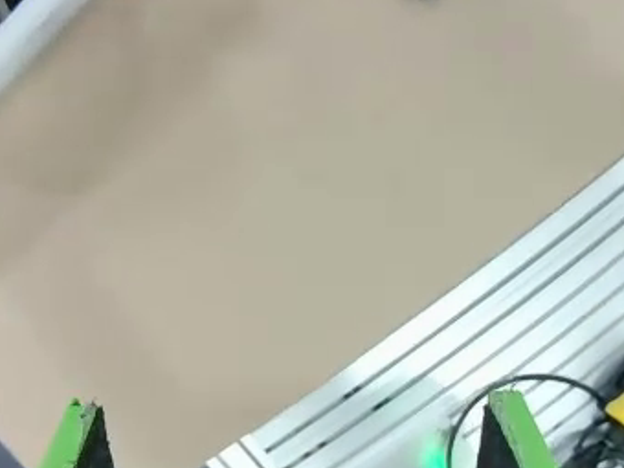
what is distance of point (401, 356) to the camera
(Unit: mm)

678 mm

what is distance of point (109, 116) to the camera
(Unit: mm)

492 mm

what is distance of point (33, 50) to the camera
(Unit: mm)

459 mm

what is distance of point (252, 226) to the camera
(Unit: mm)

507 mm

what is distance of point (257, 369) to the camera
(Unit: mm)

522 mm

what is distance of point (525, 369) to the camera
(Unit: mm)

686 mm

